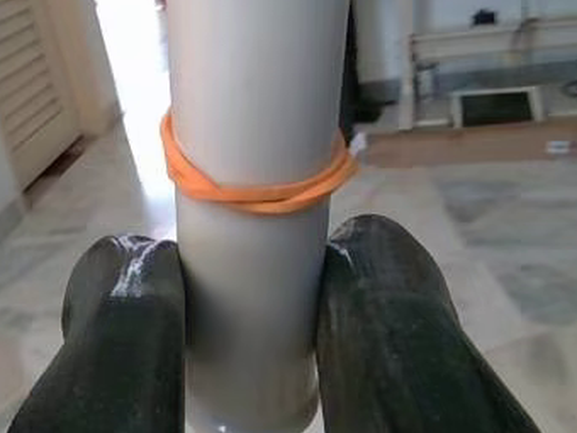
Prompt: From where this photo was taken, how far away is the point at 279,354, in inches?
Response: approx. 3.8 inches

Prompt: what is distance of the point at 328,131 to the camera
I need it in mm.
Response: approx. 82 millimetres

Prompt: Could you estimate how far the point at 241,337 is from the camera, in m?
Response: approx. 0.093 metres

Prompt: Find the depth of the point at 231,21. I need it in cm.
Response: approx. 7.1 centimetres

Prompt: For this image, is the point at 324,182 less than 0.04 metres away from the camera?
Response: no

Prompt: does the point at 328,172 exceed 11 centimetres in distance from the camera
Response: no

